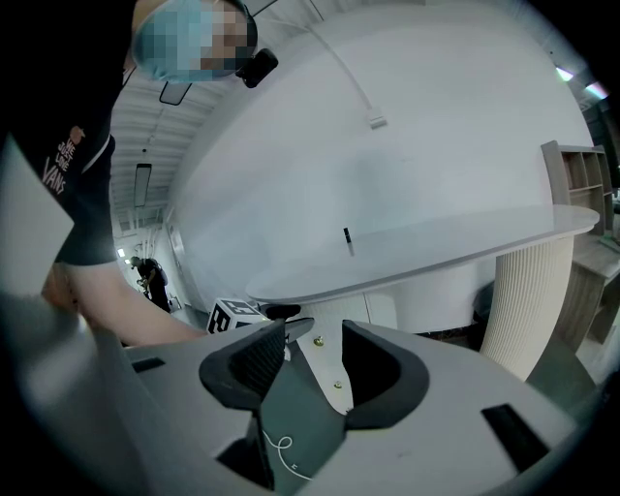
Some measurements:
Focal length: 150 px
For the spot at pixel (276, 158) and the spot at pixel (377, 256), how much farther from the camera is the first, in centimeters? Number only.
51.9

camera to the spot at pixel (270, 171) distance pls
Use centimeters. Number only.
91.9

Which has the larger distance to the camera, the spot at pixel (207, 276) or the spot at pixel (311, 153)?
spot at pixel (207, 276)

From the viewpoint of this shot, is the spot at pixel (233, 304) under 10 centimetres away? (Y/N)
N

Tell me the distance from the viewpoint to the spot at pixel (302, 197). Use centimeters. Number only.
85.9

